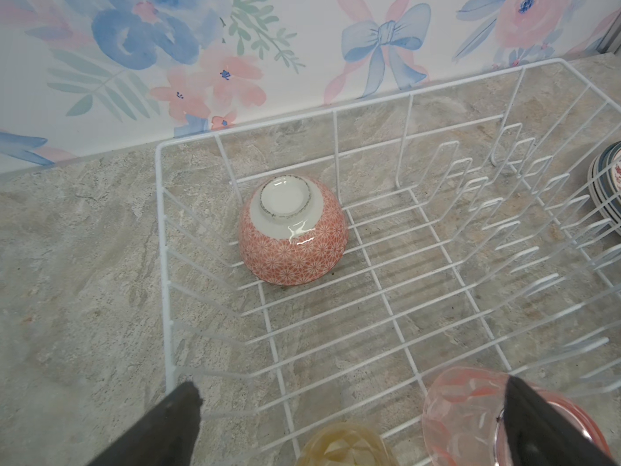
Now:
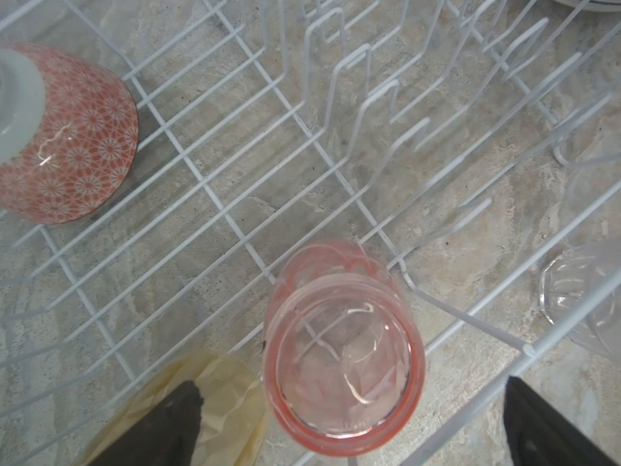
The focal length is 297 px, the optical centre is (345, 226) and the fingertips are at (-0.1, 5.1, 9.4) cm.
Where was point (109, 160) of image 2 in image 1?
[331, 256]
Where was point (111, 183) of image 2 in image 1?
[322, 270]
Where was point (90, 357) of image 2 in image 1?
[245, 399]
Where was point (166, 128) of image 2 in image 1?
[363, 247]
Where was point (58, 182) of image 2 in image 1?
[304, 259]
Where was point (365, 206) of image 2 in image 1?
[502, 352]
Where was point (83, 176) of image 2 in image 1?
[316, 261]
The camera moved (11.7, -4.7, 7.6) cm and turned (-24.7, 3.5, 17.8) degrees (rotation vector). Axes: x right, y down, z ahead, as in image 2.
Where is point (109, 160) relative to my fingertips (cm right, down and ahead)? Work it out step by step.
Same point in image 1: (331, 256)
Lens distortion: small
Without the rotation = (331, 256) rotated by (24.7, -3.5, -17.8) degrees = (301, 132)
Disparity in x = 301 - 109 = 192 px
Pixels from centre = 301 - 345 = -44 px
Depth = (focal length * move right - pixels from centre * move ahead) / disparity = (297 * 11.7 - (-44) * 7.6) / 192 = (3474.9 - (-334.4)) / 192 = 3809.3 / 192 = 19.8 cm
Right of the camera ≈ -15.8 cm
Down from the camera ≈ -4.2 cm
Offset = (right, down, depth) - fingertips = (-15.8, -4.2, 19.8) - (-0.1, 5.1, 9.4) = (-15.7, -9.3, 10.4) cm
Between the fingers? no
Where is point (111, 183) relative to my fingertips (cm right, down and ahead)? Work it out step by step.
Same point in image 1: (322, 270)
Lens distortion: small
Without the rotation = (322, 270) rotated by (24.7, -3.5, -17.8) degrees = (297, 149)
Disparity in x = 297 - 111 = 186 px
Pixels from centre = 297 - 345 = -48 px
Depth = (focal length * move right - pixels from centre * move ahead) / disparity = (297 * 11.7 - (-48) * 7.6) / 186 = (3474.9 - (-364.8)) / 186 = 3839.7 / 186 = 20.6 cm
Right of the camera ≈ -16.3 cm
Down from the camera ≈ -2.8 cm
Offset = (right, down, depth) - fingertips = (-16.3, -2.8, 20.6) - (-0.1, 5.1, 9.4) = (-16.2, -7.9, 11.2) cm
Between the fingers? no
